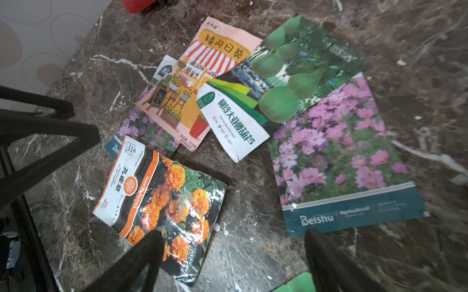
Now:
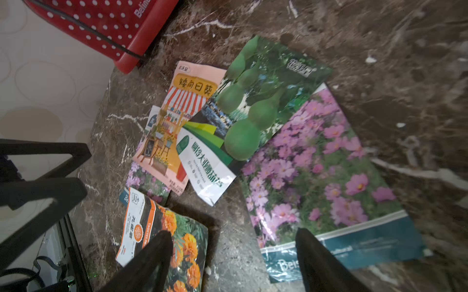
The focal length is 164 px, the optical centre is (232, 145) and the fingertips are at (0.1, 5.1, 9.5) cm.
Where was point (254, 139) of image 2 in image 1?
[292, 105]
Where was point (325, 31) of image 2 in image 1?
[365, 29]
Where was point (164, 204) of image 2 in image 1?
[170, 158]
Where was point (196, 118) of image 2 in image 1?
[225, 77]
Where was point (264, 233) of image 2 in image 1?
[288, 192]
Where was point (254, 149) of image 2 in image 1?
[292, 114]
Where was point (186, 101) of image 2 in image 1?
[212, 58]
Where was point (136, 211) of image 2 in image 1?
[130, 162]
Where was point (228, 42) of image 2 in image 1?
[267, 14]
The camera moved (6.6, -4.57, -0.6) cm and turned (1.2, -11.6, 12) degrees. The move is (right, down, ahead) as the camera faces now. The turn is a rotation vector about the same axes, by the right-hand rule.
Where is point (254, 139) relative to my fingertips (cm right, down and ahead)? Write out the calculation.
Same point in image 1: (292, 105)
Lens distortion: small
With the camera's turn undone = (292, 105) rotated by (-1.2, 11.6, -12) degrees = (322, 89)
Parallax in x = 322 - 254 = 68 px
Pixels from centre = 322 - 232 = 90 px
Depth = (focal length * move right - pixels from centre * move ahead) / parallax = (164 * 6.6 - 90 * (-0.6)) / 68 = (1082.4 - (-54)) / 68 = 1136.4 / 68 = 16.7 cm
Right of the camera = (x - centre x) * depth / focal length = (254 - 232) * 16.7 / 164 = 2.2 cm
Down from the camera = (y - centre y) * depth / focal length = (139 - 145) * 16.7 / 164 = -0.6 cm
Offset = (right, down, depth) - fingertips = (2.2, -0.6, 16.7) - (0.1, 5.1, 9.5) = (2.1, -5.7, 7.2) cm
Between the fingers? no
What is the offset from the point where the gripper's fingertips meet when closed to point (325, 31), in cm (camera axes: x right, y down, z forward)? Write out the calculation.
Same point in image 1: (365, 29)
Lens distortion: small
With the camera's turn undone = (365, 29) rotated by (-1.2, 11.6, -12) degrees = (393, -21)
Parallax in x = 393 - 325 = 68 px
Pixels from centre = 393 - 232 = 161 px
Depth = (focal length * move right - pixels from centre * move ahead) / parallax = (164 * 6.6 - 161 * (-0.6)) / 68 = (1082.4 - (-96.6)) / 68 = 1179 / 68 = 17.3 cm
Right of the camera ≈ 9.7 cm
Down from the camera ≈ -11.2 cm
Offset = (right, down, depth) - fingertips = (9.7, -11.2, 17.3) - (0.1, 5.1, 9.5) = (9.6, -16.3, 7.8) cm
Between the fingers? no
